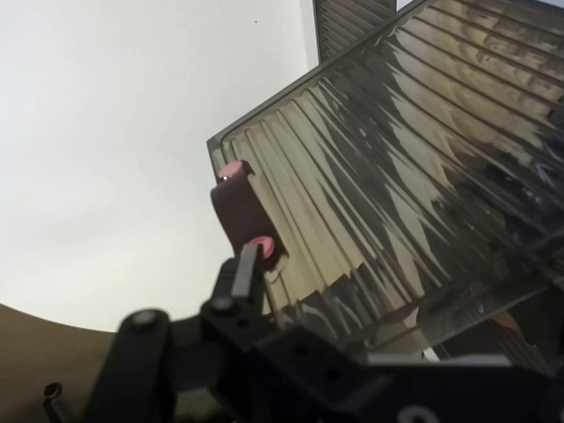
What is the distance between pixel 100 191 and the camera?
662mm

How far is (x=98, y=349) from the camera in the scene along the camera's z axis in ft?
6.707

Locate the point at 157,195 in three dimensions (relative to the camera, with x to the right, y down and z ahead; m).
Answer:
(-0.197, -0.026, 0.692)

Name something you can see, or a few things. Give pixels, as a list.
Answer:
- brown strap handle (243, 210)

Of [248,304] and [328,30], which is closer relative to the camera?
[248,304]

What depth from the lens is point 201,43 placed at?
57.0 cm

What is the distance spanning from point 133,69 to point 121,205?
0.722 ft

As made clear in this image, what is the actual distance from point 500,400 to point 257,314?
0.059 m

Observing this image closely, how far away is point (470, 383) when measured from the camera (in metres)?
0.089

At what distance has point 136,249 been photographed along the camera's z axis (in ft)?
2.449

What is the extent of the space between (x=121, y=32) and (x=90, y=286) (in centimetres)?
44.3

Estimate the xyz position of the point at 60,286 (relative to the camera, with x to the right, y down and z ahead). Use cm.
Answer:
(-37.7, 12.9, 75.1)

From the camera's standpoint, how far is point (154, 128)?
624mm

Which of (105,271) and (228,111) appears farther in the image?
(105,271)

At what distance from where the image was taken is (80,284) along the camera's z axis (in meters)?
0.762

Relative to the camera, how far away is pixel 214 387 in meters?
0.116

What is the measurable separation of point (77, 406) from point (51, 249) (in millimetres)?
1935
